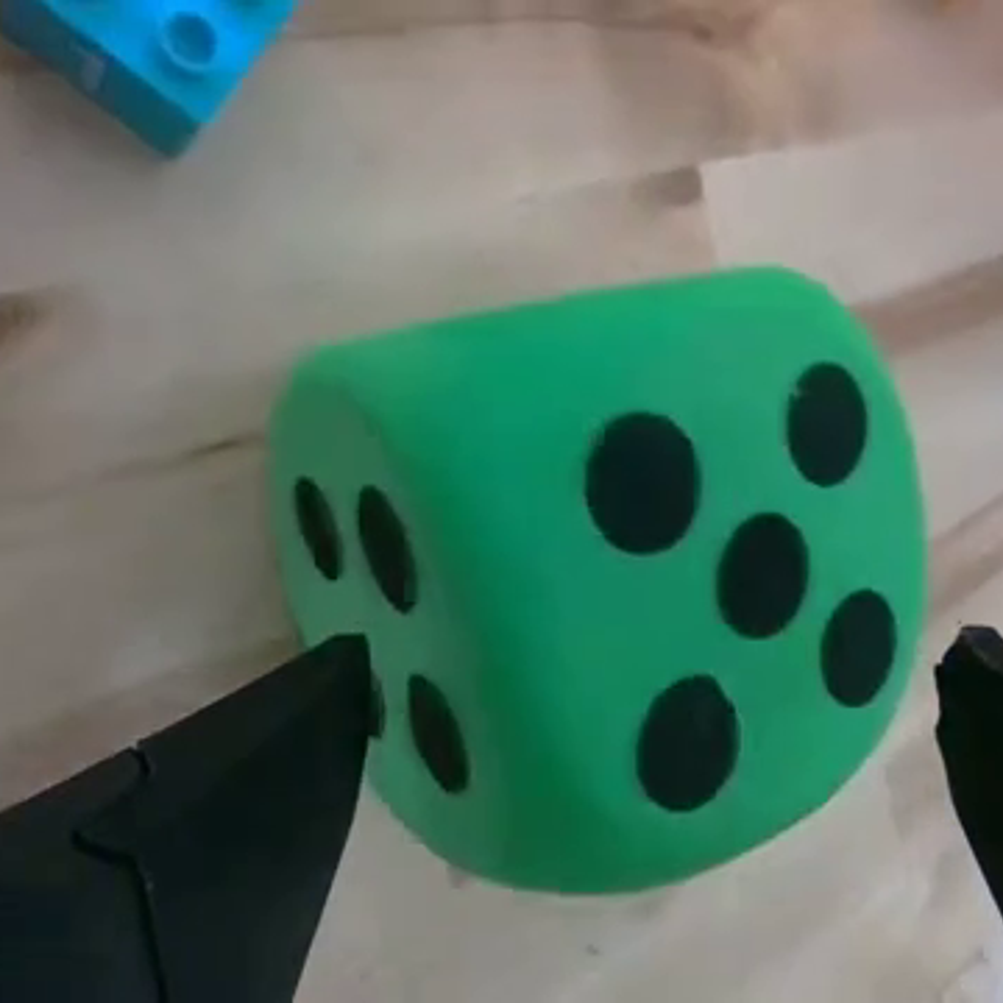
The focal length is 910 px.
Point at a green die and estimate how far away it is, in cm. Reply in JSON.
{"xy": [594, 477], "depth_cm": 10.1}
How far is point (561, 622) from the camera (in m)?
0.099
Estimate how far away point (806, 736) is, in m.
0.121
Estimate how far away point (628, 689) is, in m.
0.103
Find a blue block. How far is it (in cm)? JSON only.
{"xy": [154, 54], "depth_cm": 12.8}
